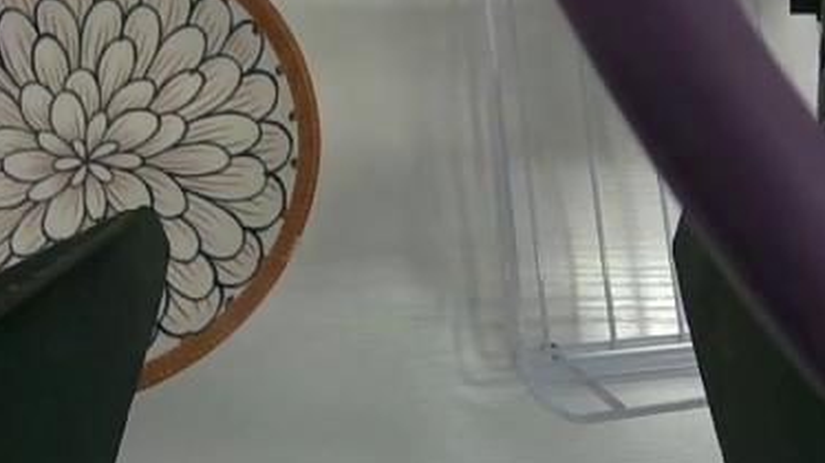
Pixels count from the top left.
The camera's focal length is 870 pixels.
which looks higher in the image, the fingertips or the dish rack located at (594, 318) The fingertips are higher in the image.
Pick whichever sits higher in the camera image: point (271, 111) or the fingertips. Point (271, 111) is higher in the camera image.
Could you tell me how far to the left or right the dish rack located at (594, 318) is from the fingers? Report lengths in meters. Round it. For the dish rack located at (594, 318): 0.07 m to the right.
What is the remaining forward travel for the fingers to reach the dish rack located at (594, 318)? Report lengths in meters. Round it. About 0.10 m.
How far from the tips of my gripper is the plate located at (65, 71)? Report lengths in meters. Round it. 0.29 m away.
